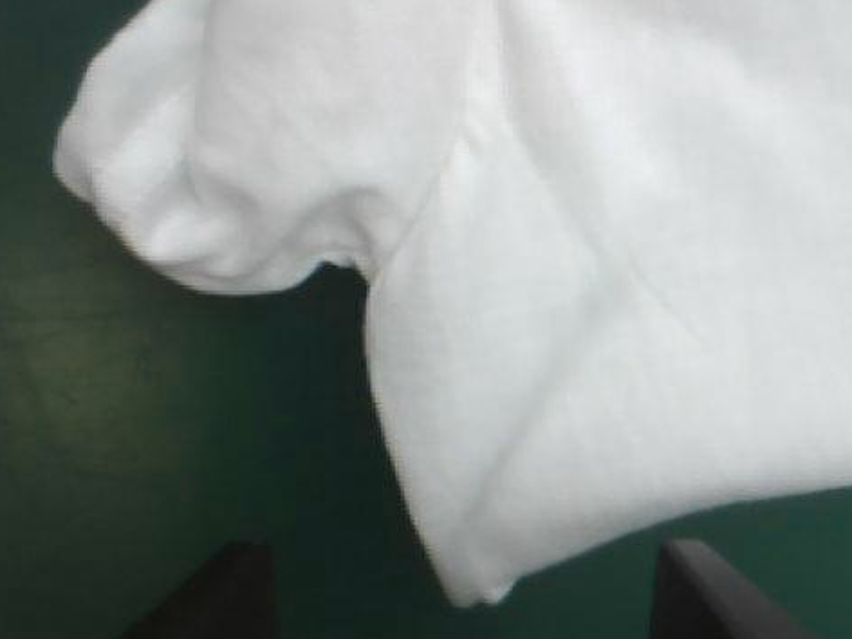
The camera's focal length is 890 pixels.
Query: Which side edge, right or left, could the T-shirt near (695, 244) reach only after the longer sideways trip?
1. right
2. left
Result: 2. left
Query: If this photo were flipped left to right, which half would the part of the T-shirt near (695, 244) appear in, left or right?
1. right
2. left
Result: 2. left
